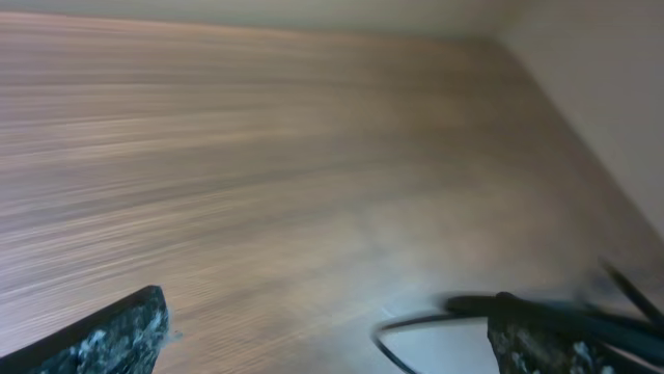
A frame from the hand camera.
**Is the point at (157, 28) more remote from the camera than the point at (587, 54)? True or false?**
false

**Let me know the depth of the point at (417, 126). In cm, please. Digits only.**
48.0

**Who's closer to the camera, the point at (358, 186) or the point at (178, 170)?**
point at (178, 170)

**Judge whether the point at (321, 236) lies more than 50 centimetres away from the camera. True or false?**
false

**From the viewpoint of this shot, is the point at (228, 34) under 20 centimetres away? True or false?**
false

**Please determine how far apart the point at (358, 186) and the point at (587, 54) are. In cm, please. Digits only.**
57.7

